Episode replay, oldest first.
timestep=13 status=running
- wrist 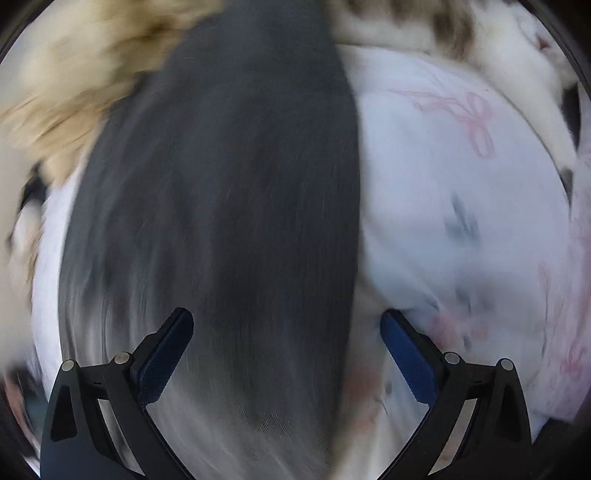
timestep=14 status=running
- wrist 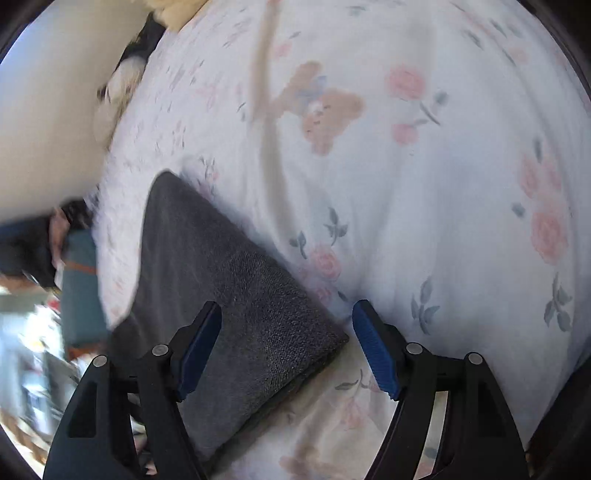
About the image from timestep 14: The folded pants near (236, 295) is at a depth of 15.0 centimeters.
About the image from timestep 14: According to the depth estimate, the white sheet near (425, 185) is 9.5 centimeters from the camera.
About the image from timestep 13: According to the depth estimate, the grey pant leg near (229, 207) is 13.3 centimeters from the camera.
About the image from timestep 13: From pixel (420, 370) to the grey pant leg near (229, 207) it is 12.9 centimeters.
